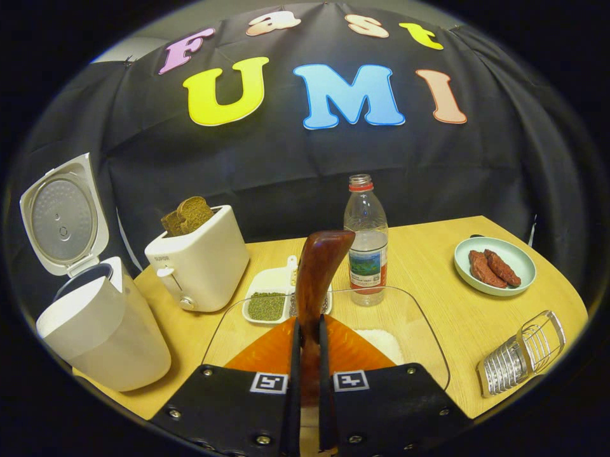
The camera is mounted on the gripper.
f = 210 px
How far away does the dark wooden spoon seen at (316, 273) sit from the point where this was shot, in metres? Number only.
0.103
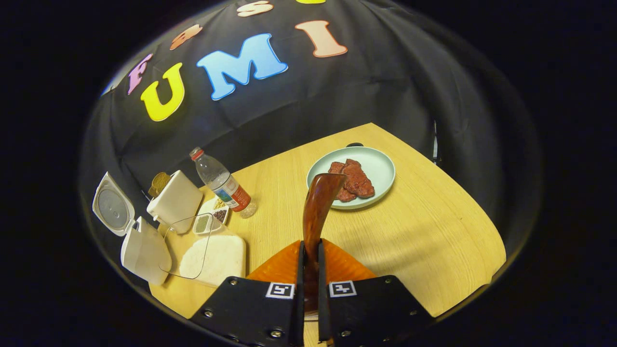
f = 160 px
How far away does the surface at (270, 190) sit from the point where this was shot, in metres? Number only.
0.411
